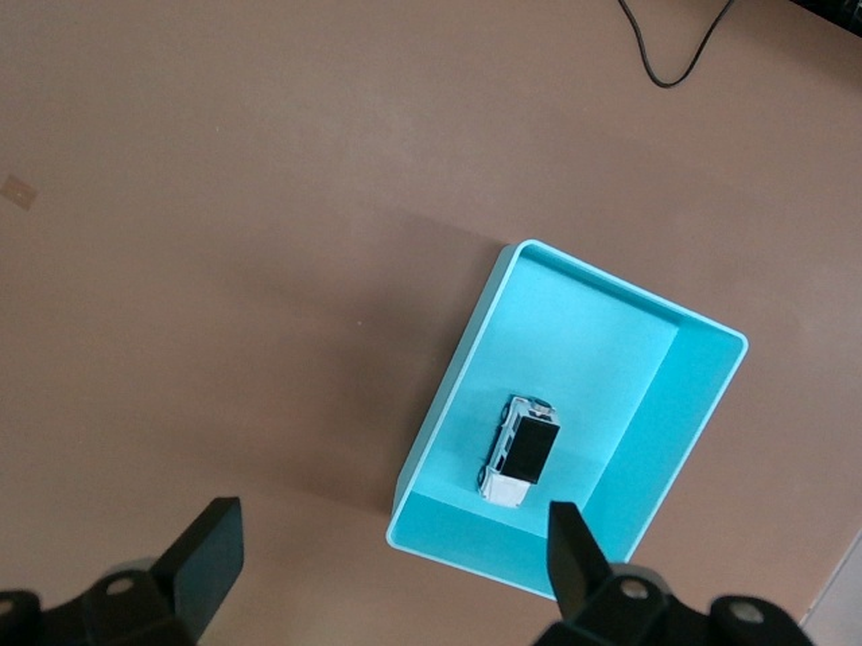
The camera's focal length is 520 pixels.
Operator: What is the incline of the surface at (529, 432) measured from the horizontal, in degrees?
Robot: 2°
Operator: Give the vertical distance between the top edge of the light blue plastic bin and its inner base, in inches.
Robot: 3.9 in
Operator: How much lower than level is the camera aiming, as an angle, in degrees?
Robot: 77°
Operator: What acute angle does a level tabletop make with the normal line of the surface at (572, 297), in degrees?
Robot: 89°
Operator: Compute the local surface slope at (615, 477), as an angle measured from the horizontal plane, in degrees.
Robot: 86°
